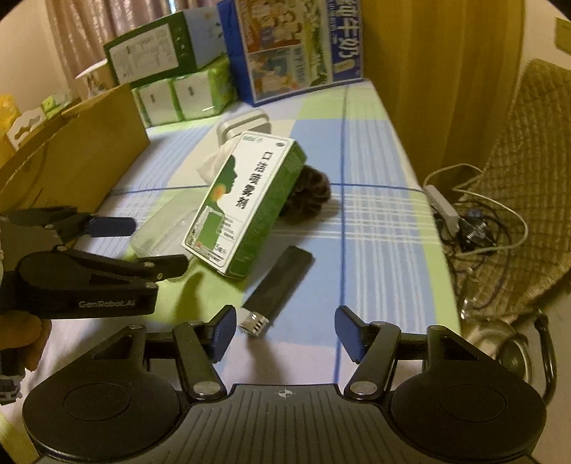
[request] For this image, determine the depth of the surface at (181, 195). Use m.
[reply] The surface at (181, 195) sits 0.302 m from the camera.
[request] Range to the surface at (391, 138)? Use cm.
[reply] From where the picture was taken, the surface at (391, 138) is about 33.5 cm away.
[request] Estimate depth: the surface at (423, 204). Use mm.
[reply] The surface at (423, 204) is at a depth of 249 mm.
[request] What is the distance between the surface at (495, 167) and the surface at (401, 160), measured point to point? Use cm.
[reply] The direct distance between the surface at (495, 167) and the surface at (401, 160) works out to 50.6 cm.
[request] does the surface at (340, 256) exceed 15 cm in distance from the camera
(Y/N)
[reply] Y.
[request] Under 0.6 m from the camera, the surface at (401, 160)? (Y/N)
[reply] Y.
